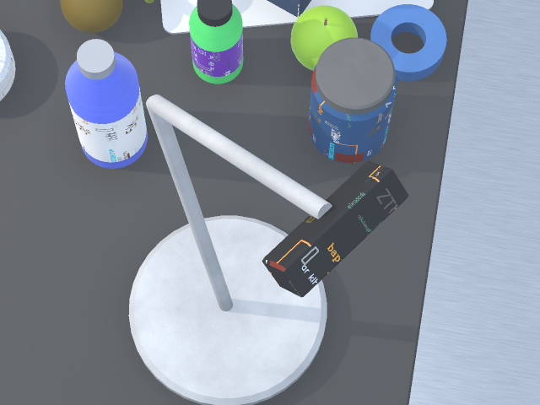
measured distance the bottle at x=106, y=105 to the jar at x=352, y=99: 0.20 metres
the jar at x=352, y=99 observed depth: 1.24 metres
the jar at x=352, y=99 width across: 0.07 metres
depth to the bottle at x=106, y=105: 1.23 metres
